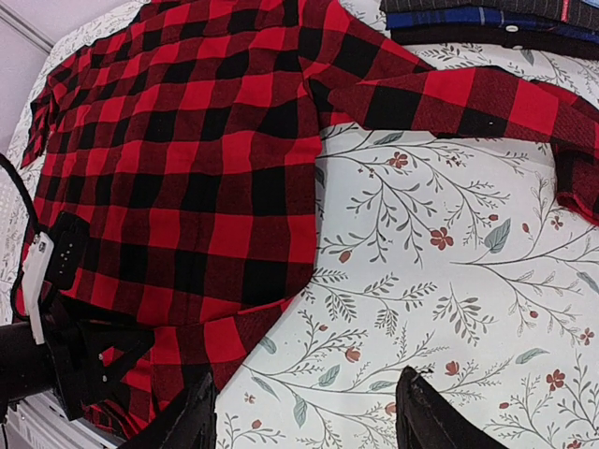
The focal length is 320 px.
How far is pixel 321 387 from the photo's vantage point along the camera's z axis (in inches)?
9.30

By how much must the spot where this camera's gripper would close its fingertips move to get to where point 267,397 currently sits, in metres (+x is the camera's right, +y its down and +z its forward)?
(-0.031, 0.097, 0.152)

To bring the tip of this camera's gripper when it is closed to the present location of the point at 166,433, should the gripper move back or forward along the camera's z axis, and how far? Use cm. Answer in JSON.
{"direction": "back", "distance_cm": 3.6}

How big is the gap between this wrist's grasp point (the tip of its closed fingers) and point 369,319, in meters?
0.16

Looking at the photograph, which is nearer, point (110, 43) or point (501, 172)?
point (501, 172)

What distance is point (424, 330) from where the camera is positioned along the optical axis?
226 mm

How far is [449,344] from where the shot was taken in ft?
0.71

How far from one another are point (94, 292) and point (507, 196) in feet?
1.43

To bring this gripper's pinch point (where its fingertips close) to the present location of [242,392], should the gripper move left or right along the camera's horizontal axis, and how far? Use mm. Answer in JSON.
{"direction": "left", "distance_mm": 53}

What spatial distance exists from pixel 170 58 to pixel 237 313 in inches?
13.20

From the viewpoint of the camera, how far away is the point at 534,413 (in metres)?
0.18

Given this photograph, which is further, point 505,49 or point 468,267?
point 505,49

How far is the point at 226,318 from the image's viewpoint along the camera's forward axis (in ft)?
0.82

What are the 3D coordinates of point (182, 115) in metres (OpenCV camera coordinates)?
(-0.135, -0.123, 0.335)

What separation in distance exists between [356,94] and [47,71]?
0.75 m

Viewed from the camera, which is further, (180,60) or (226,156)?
(180,60)

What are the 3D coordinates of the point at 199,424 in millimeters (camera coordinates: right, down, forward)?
(-29, 58, 76)

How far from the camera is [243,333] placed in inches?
9.61

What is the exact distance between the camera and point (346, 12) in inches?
10.67

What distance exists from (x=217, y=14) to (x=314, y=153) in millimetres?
272

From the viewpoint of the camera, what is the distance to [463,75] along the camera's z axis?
220mm

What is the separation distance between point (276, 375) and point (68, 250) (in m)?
0.19

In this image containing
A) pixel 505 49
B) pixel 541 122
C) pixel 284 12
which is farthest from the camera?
pixel 284 12

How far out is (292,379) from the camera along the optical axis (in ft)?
0.80

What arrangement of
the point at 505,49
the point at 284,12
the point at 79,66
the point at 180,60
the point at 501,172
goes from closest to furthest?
the point at 501,172 → the point at 505,49 → the point at 284,12 → the point at 180,60 → the point at 79,66

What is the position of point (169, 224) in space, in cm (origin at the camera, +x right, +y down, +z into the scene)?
(-13.2, 0.2, 30.4)

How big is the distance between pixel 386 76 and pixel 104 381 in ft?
1.17
